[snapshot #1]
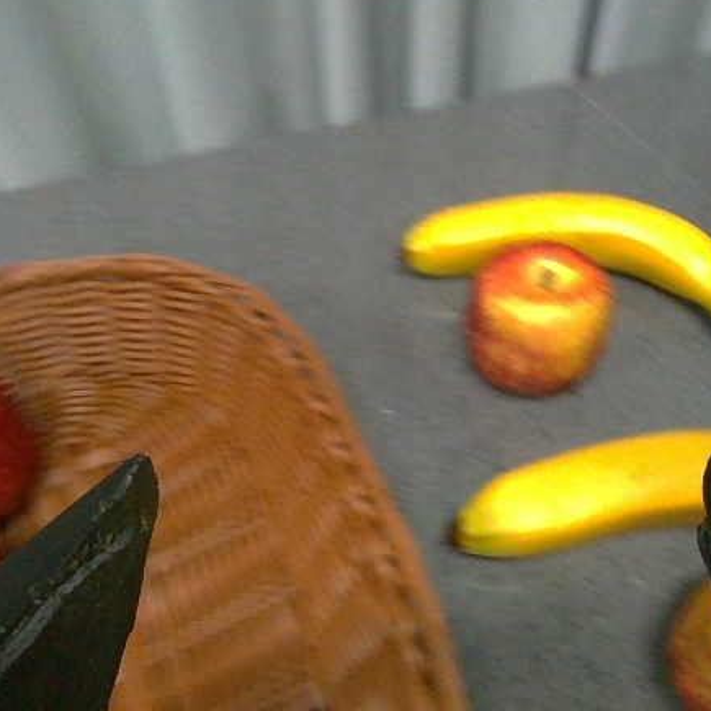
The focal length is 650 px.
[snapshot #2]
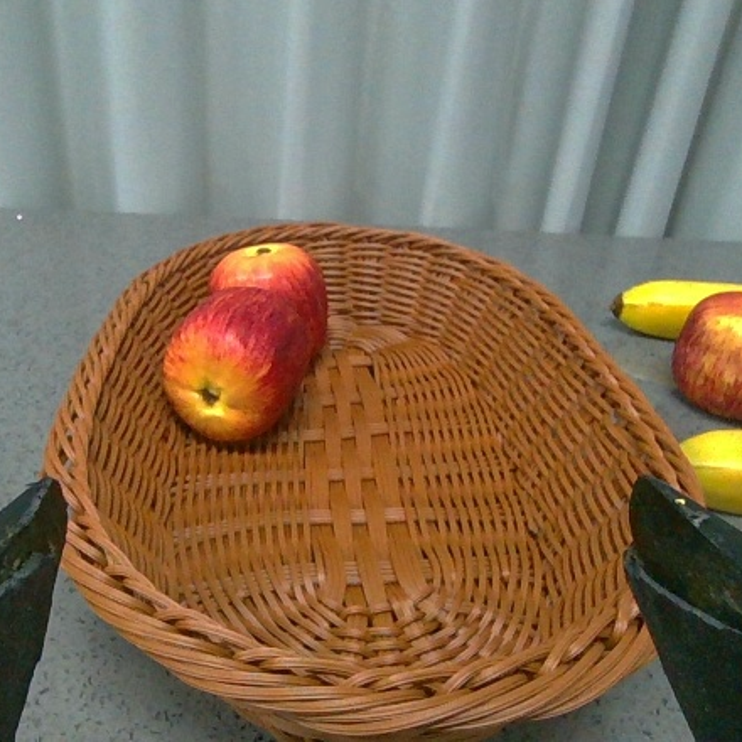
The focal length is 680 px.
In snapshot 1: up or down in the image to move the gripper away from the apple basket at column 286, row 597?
up
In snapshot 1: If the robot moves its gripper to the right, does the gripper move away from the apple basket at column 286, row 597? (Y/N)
Y
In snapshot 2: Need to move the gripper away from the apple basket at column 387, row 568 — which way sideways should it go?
left
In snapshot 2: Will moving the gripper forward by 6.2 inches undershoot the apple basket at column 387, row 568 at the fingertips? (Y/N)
N
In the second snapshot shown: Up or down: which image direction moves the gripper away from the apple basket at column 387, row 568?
up
